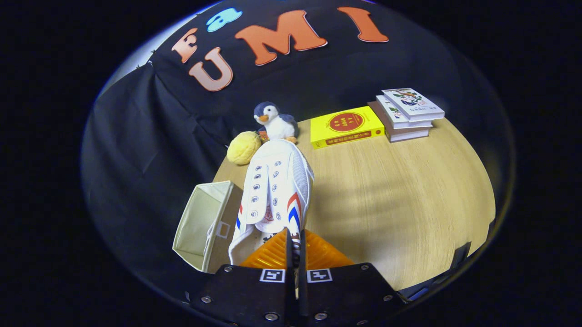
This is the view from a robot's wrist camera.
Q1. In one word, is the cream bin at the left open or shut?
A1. Open

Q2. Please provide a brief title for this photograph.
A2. Gripper Holding a White Shoe

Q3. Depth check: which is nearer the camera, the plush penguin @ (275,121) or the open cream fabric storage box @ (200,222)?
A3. The open cream fabric storage box

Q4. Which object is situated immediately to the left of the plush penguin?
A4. A yellow ball of yarn

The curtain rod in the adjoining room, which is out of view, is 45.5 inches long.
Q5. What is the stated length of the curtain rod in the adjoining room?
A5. 45.5 inches

